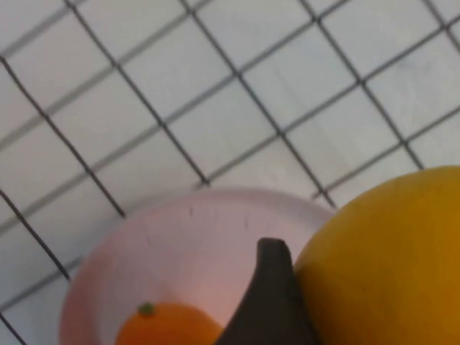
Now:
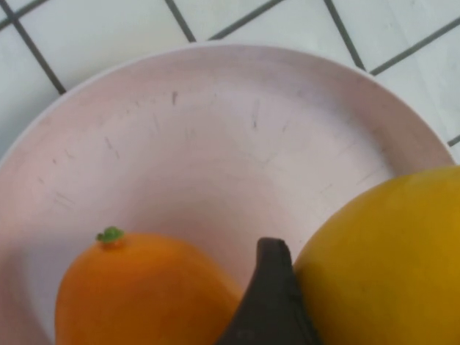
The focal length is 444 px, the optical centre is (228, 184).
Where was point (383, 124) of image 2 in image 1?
hidden
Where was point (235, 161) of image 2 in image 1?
[236, 250]
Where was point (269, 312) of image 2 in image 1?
on the gripper
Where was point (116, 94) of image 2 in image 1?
[154, 215]
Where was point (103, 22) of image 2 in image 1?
[144, 169]
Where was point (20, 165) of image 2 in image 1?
[99, 264]
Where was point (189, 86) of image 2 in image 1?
[200, 205]
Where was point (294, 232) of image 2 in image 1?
hidden
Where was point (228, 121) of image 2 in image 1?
[228, 225]
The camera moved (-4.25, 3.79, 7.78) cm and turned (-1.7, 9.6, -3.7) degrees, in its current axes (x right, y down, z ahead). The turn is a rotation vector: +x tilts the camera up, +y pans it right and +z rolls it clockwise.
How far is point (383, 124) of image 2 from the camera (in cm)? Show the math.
Match in image 1: hidden, so can't triangulate
Depth by eye ~ 16.5 cm
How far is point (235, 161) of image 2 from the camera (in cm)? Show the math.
Match in image 1: (236, 250)
Lens distortion: small
With the camera's turn undone = (236, 250) rotated by (1.7, -9.6, 3.7) degrees = (157, 235)
Disparity in x = 157 - 235 = -78 px
Pixels from centre = 157 - 228 = -71 px
Depth = (focal length * move right - pixels from centre * move ahead) / disparity = (444 * (-4.25) - (-71) * 7.78) / (-78) = (-1887 - (-552.38)) / (-78) = -1334.62 / (-78) = 17.1 cm
